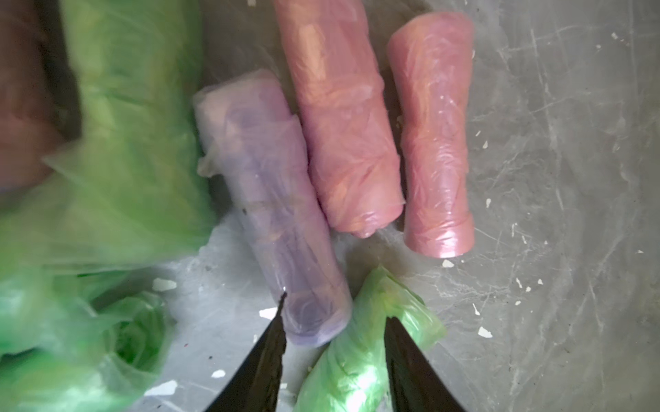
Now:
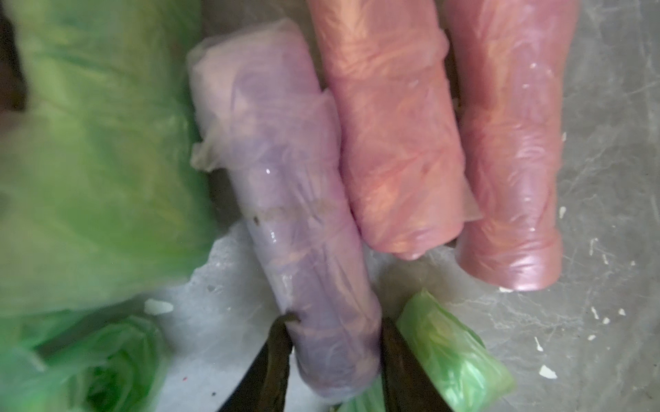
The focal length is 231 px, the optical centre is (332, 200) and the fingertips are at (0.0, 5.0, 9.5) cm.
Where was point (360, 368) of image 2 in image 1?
[326, 321]
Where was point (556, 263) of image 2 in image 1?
[468, 237]
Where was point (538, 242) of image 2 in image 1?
[453, 222]
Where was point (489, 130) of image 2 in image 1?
[417, 142]
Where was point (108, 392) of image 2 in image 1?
[126, 351]
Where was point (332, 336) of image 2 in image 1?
[303, 297]
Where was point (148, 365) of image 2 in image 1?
[156, 332]
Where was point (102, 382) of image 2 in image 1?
[122, 342]
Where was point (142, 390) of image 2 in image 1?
[152, 351]
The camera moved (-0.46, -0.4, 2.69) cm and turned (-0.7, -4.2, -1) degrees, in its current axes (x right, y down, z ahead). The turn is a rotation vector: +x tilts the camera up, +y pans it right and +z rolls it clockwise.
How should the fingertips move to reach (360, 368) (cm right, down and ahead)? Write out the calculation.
Match in image 1: (326, 321)
Lens distortion: small
With the camera's turn undone = (326, 321) rotated by (0.7, 4.2, 1) degrees = (341, 318)
Parallax in y = 318 − 368 = -50 px
Pixels from centre = 318 − 200 = 118 px
Depth = (focal length × move down − pixels from centre × move ahead) ÷ parallax = (231 × (-0.4) − 118 × 2.69) ÷ (-50) = (-92.4 − 317.42) ÷ (-50) = -409.82 ÷ (-50) = 8.2 cm
Right of the camera ≈ 1.0 cm
Down from the camera ≈ 5.6 cm
From the fingertips = (right, down, depth) − fingertips = (1.0, 5.6, 8.2) − (0.0, 5.0, 9.5) = (1.0, 0.6, -1.3) cm
Is that point where the fingertips would close? yes
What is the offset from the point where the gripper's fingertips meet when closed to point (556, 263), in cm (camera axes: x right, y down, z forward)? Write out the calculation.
Match in image 1: (468, 237)
Lens distortion: small
With the camera's turn undone = (468, 237) rotated by (0.7, 4.2, 1) degrees = (491, 238)
Parallax in x = 491 − 556 = -65 px
Pixels from centre = 491 − 332 = 159 px
Depth = (focal length × move right − pixels from centre × move ahead) ÷ parallax = (231 × (-0.46) − 159 × 2.69) ÷ (-65) = (-106.26 − 427.71) ÷ (-65) = -533.97 ÷ (-65) = 8.2 cm
Right of the camera = (x − centre x) × depth ÷ focal length = (556 − 332) × 8.2 ÷ 231 = 8.0 cm
Down from the camera = (y − centre y) × depth ÷ focal length = (263 − 200) × 8.2 ÷ 231 = 2.2 cm
From the fingertips = (right, down, depth) − fingertips = (8.0, 2.2, 8.2) − (0.0, 5.0, 9.5) = (8.0, -2.8, -1.3) cm
Is that point where the fingertips would close? no
